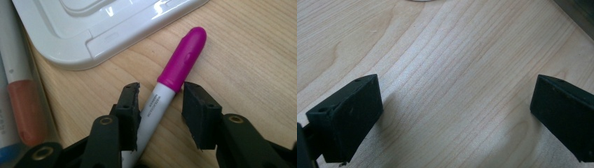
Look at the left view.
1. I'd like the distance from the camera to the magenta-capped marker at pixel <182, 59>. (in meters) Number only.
0.085
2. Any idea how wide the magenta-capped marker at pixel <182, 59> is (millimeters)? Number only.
13
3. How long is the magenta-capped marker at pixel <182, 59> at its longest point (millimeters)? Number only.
39
